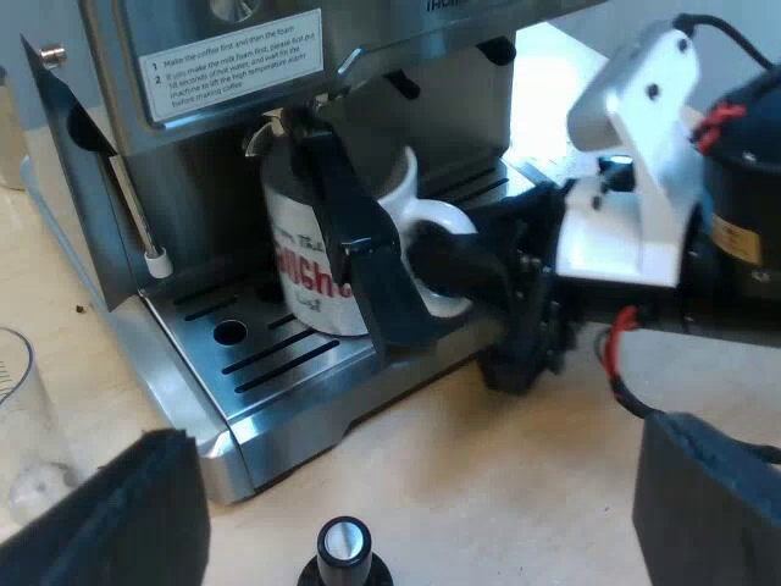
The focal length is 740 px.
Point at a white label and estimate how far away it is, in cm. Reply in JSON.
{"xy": [232, 61], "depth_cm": 25.8}
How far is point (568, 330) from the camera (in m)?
0.35
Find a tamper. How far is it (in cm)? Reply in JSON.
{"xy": [345, 545], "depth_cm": 33.4}
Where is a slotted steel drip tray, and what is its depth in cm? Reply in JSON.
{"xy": [262, 368], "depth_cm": 41.3}
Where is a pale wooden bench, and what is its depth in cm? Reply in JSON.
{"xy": [489, 464], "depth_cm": 44.4}
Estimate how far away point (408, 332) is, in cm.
25.8
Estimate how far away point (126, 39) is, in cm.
22.9
